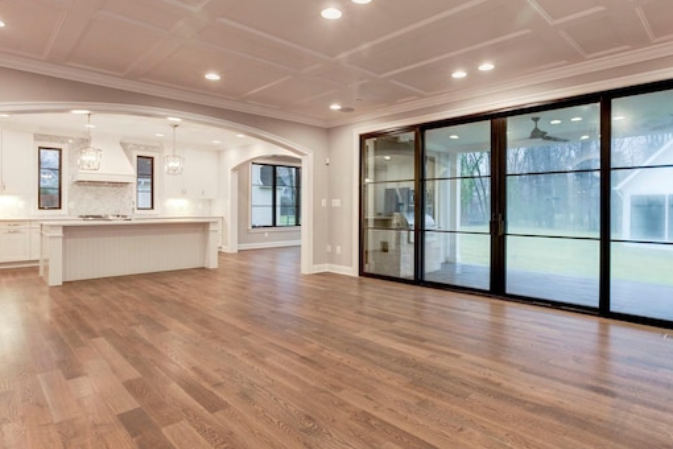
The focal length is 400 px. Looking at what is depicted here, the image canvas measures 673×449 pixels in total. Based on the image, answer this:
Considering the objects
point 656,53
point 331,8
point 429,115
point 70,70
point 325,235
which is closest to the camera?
point 331,8

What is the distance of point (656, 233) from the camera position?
13.3 ft

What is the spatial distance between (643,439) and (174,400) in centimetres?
271

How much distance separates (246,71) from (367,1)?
2.15 m

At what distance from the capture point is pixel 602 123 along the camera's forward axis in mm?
4302

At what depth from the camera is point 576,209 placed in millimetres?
4660

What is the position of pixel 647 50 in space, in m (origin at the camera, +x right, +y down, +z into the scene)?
(3.17, -1.77, 3.80)

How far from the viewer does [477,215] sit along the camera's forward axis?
5.59 m

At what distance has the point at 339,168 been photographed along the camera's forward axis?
740cm

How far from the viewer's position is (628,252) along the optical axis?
4.23 m

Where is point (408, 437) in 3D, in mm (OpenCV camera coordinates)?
(391, 1142, 2175)

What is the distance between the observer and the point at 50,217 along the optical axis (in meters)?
8.74

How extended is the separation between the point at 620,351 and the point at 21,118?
10087mm

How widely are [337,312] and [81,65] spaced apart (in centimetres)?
408

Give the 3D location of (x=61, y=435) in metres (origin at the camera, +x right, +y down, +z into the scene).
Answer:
(-1.47, 1.12, 2.25)

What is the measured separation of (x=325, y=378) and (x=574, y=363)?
6.48 feet

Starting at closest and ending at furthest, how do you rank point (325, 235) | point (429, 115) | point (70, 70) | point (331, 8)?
point (331, 8), point (70, 70), point (429, 115), point (325, 235)

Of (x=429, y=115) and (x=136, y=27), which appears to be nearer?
(x=136, y=27)

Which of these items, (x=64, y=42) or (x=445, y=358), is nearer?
(x=445, y=358)

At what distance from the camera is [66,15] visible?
10.9 feet

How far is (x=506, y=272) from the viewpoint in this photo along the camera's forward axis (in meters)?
5.27

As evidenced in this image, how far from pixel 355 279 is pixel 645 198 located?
4253 millimetres

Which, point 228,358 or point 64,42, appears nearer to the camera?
point 228,358
